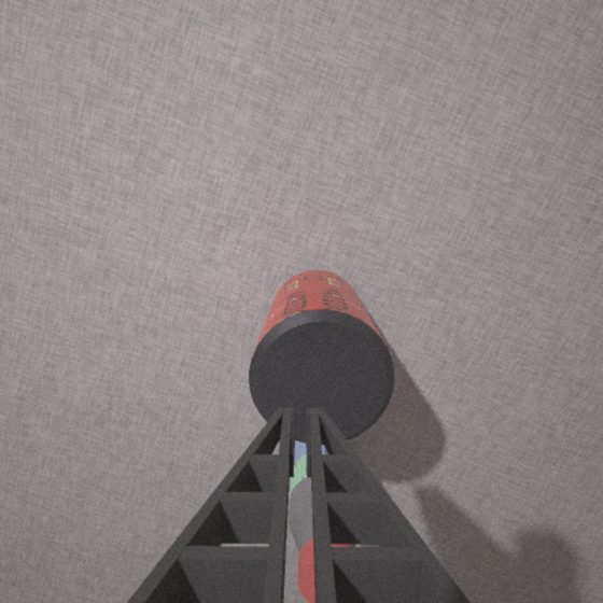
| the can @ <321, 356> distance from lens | 16.6 centimetres |
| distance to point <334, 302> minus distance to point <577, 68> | -6.5 centimetres |
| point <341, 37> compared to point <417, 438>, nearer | point <341, 37> |
